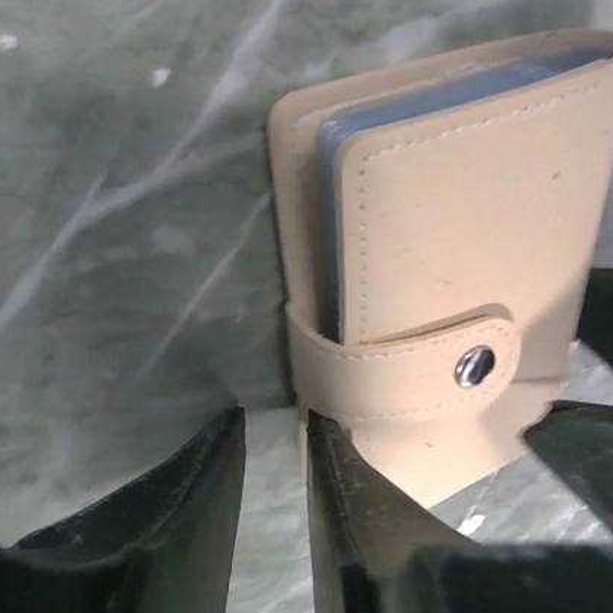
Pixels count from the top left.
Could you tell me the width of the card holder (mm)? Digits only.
67
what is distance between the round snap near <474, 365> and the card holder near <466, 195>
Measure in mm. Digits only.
39
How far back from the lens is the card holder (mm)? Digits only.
111
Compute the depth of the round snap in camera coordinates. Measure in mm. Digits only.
134
